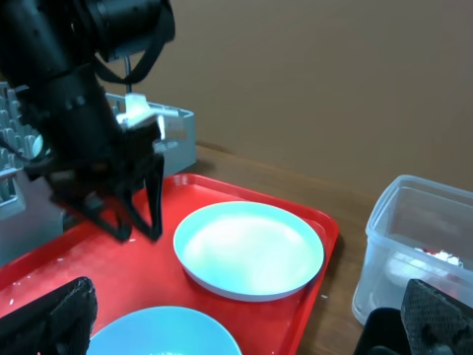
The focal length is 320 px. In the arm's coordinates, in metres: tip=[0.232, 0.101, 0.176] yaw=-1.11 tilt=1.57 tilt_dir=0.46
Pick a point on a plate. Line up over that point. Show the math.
Plate: at (248, 248)
Spot straight below the gripper: below the picture
Offset right in the picture: about 0.016 m
Offset up in the picture: about 0.264 m
Picture right, in the arm's axes = (cos(yaw), sin(yaw)) = (cos(-1.11), sin(-1.11)) = (0.445, -0.896)
Picture up, in the arm's axes = (-sin(yaw), cos(yaw)) = (0.896, 0.445)
Move = offset right * picture right + offset up * picture up = 0.016 * (0.445, -0.896) + 0.264 * (0.896, 0.445) = (0.244, 0.103) m
New position = tip + move = (0.232, 0.101) + (0.244, 0.103) = (0.476, 0.204) m
Length of the move = sqrt(0.244^2 + 0.103^2) = 0.265 m
Lined up to begin with (within 0.02 m)? 0.265 >= 0.02, so no
